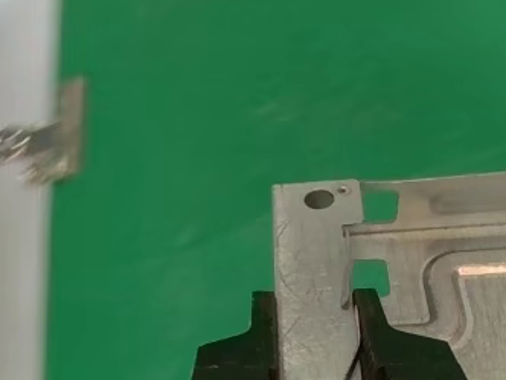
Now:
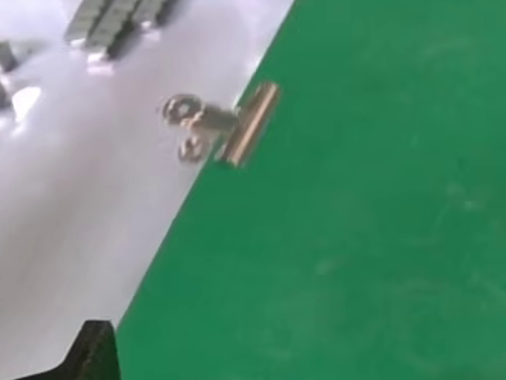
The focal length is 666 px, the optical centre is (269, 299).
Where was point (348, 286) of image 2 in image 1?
[213, 243]
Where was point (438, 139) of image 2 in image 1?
[236, 64]
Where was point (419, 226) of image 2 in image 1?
[251, 158]
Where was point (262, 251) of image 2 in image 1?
[132, 244]
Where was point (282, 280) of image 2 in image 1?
[159, 263]
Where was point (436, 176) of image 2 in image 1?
[248, 102]
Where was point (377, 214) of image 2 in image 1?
[212, 163]
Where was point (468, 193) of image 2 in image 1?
[280, 106]
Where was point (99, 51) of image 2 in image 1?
out of view
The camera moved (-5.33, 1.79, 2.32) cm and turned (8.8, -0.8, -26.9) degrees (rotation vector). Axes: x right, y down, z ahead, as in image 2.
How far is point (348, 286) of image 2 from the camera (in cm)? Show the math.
Same point in image 1: (213, 243)
Lens distortion: small
Without the rotation = (213, 243) rotated by (-8.8, 0.8, 26.9) degrees = (230, 325)
Shift in x = 230 - 348 = -118 px
Pixels from centre = 230 - 269 = -39 px
Depth = (focal length * move right - pixels from centre * move ahead) / shift = (666 * (-5.33) - (-39) * 2.32) / (-118) = (-3549.78 - (-90.48)) / (-118) = -3459.3 / (-118) = 29.3 cm
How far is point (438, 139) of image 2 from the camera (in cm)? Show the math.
Same point in image 1: (236, 64)
Lens distortion: small
Without the rotation = (236, 64) rotated by (-8.8, 0.8, 26.9) degrees = (329, 182)
Shift in x = 329 - 438 = -109 px
Pixels from centre = 329 - 269 = 60 px
Depth = (focal length * move right - pixels from centre * move ahead) / shift = (666 * (-5.33) - 60 * 2.32) / (-109) = (-3549.78 - 139.2) / (-109) = -3688.98 / (-109) = 33.8 cm
